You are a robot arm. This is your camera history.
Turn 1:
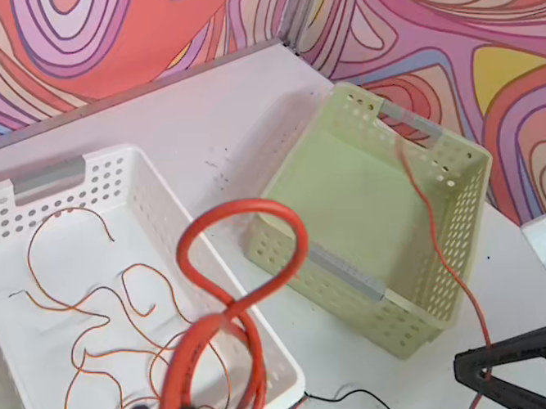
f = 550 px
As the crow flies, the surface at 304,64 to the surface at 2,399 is 0.680 m.
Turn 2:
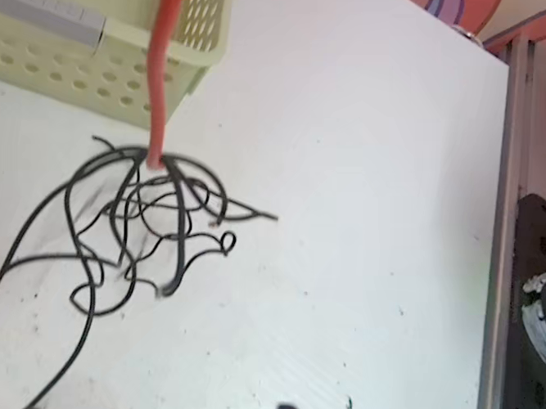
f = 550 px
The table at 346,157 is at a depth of 0.416 m.
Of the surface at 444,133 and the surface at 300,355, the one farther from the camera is the surface at 444,133.
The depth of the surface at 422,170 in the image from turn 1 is 0.812 m.
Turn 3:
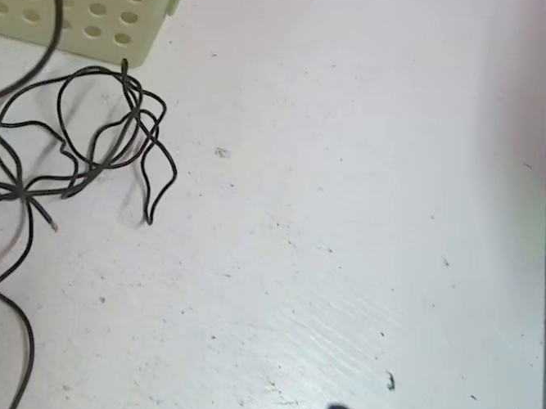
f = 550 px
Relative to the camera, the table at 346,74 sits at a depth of 0.336 m.
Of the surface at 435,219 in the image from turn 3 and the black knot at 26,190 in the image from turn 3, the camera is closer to the black knot at 26,190 in the image from turn 3.
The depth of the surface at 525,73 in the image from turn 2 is 0.586 m.
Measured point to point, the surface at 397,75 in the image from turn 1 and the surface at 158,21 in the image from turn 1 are 0.397 m apart.
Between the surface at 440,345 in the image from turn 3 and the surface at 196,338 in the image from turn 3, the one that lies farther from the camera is the surface at 440,345 in the image from turn 3.
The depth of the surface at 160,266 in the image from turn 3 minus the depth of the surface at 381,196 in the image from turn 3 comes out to -0.070 m.
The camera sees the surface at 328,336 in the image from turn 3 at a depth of 0.266 m.
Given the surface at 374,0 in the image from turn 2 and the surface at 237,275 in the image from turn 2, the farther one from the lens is the surface at 374,0 in the image from turn 2.
